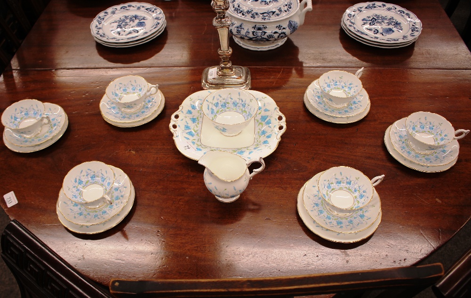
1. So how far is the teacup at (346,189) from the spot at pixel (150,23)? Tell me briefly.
Around 28.6 inches, point to point.
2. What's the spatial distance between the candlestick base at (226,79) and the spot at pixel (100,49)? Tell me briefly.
It comes to 14.5 inches.
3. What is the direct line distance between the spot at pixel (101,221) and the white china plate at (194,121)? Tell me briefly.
About 11.7 inches apart.
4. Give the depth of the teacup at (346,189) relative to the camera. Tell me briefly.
That's 37.3 inches.
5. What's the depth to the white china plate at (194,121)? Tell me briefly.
Somewhere near 42.4 inches.
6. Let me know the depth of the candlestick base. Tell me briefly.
The depth is 46.8 inches.
